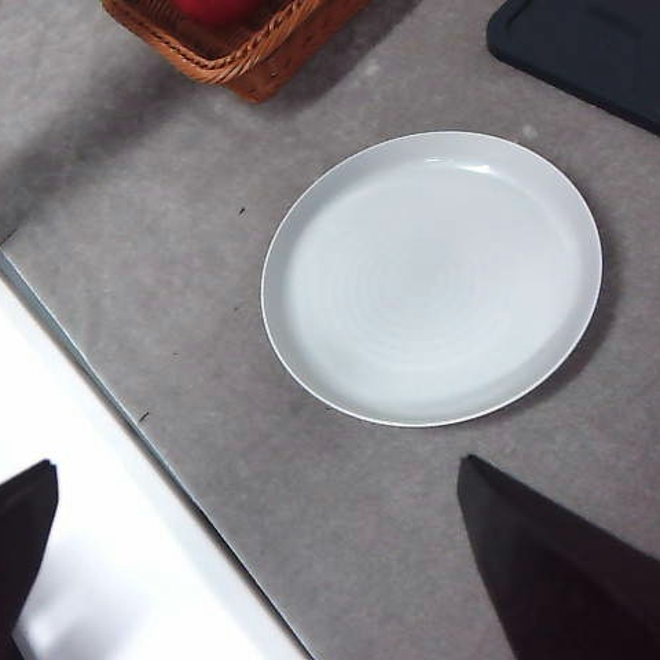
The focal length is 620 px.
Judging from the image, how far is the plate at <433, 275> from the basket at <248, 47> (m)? 0.193 m
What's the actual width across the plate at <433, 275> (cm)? 18.5 cm
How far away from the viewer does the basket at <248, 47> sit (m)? 0.407 m
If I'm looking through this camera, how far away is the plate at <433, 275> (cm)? 36.1 cm
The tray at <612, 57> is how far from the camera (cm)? 37.1 cm
